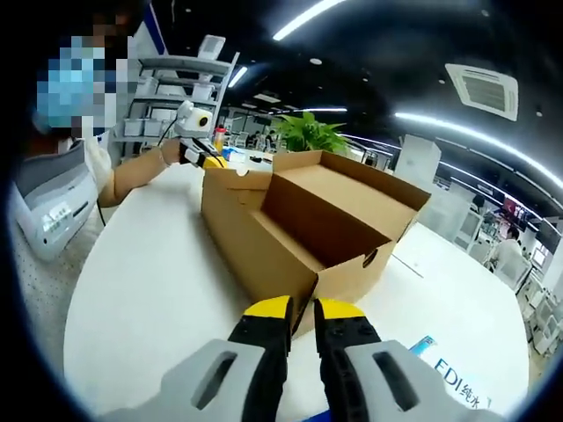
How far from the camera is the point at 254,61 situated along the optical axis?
290.4 cm

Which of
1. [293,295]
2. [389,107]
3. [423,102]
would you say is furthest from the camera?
[389,107]

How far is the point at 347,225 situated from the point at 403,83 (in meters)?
3.40

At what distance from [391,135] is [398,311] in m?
5.81

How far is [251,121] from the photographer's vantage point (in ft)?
16.46

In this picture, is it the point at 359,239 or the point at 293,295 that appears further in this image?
the point at 359,239

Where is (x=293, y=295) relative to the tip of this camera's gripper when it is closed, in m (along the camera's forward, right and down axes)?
(0.001, -0.014, 0.005)

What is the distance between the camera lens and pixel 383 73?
7.046 feet

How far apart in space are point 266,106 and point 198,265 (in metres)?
5.77

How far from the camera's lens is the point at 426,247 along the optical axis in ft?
1.73

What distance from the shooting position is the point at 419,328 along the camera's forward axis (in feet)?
0.61

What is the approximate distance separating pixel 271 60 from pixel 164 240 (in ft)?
13.57

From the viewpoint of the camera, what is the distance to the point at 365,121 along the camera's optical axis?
4721 mm

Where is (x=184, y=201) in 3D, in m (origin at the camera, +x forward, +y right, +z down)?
(0.345, -0.241, -0.027)

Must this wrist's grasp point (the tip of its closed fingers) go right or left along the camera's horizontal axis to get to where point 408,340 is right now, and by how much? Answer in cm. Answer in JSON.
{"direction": "right", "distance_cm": 13.2}

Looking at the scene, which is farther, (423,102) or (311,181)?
(423,102)

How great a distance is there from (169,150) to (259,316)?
0.41 meters

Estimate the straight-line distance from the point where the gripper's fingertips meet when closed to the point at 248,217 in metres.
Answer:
0.09

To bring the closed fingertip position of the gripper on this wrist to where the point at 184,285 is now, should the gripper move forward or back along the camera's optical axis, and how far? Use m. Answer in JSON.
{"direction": "forward", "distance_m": 0.038}

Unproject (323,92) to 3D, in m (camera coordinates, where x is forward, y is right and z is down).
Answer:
(3.881, 0.666, -3.049)

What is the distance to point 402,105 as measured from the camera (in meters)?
2.93

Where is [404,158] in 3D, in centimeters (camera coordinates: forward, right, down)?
(444.0, 304.1, -157.9)

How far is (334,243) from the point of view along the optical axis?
0.27m

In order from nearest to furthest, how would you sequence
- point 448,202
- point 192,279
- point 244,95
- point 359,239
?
point 192,279, point 359,239, point 448,202, point 244,95

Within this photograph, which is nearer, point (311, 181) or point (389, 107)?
point (311, 181)

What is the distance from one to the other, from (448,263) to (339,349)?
634 millimetres

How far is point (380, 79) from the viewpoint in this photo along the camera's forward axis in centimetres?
238.2
